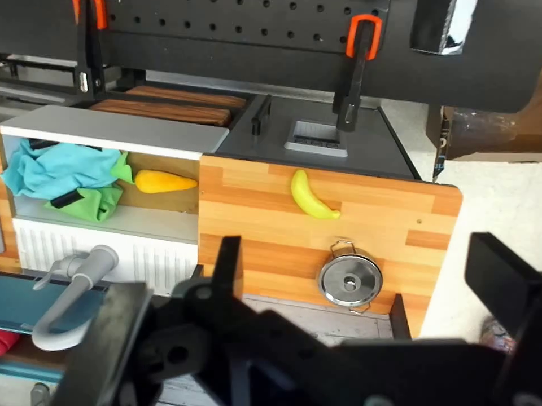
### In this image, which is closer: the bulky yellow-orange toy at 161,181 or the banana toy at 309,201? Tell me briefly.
The nearer one is the banana toy.

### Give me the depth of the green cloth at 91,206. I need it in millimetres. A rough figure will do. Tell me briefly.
725 millimeters.

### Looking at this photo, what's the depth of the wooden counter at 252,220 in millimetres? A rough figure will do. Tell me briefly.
Roughly 661 millimeters from the viewpoint.

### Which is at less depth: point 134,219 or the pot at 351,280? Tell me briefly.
The pot at 351,280 is nearer.

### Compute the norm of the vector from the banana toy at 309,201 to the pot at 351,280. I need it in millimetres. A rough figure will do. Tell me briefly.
Somewhere around 148 millimeters.

